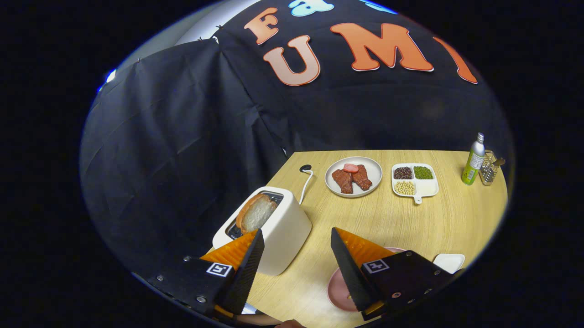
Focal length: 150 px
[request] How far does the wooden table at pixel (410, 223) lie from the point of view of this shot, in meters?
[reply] 0.28 m.
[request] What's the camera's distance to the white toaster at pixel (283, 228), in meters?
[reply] 0.27 m.
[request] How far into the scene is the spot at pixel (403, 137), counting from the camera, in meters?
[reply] 0.55 m.
